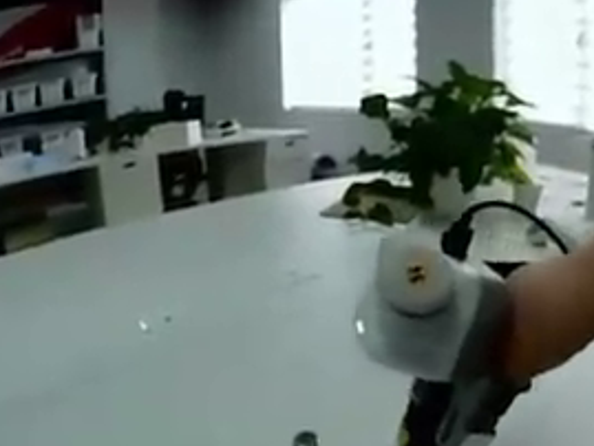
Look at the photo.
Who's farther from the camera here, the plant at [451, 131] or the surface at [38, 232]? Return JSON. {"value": "surface at [38, 232]"}
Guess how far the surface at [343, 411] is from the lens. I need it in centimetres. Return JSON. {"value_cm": 41.5}
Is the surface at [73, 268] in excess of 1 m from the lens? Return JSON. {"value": false}
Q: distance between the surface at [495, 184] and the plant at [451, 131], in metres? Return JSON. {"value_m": 0.248}
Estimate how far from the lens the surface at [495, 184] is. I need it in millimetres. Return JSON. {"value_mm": 1136}
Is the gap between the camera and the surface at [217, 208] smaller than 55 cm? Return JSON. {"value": false}
